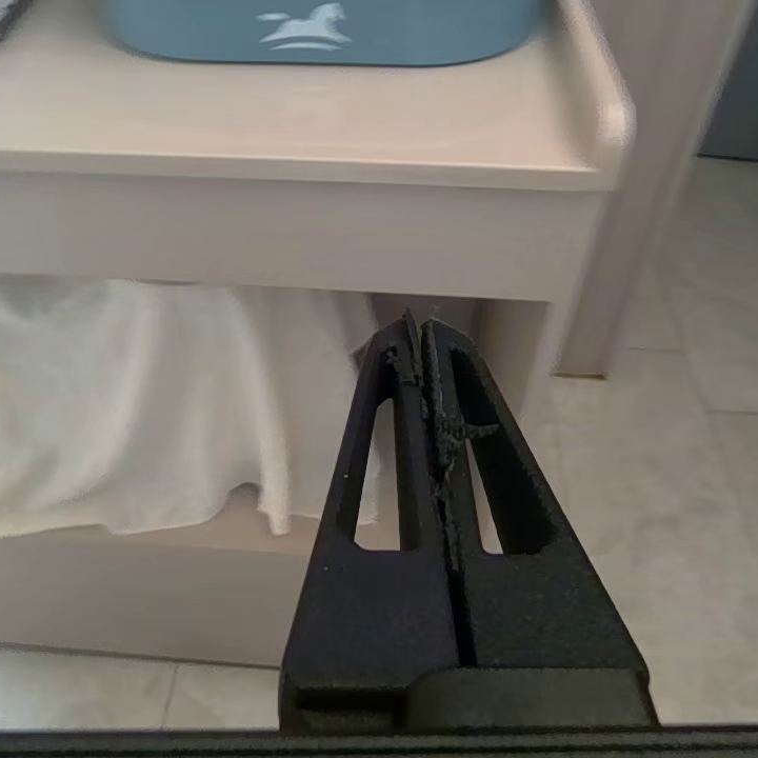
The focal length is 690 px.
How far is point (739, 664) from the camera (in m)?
1.077
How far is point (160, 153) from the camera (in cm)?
39.2
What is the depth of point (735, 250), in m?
1.709
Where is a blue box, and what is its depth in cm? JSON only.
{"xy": [357, 33], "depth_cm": 45.0}
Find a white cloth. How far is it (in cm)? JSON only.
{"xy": [91, 398], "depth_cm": 69.7}
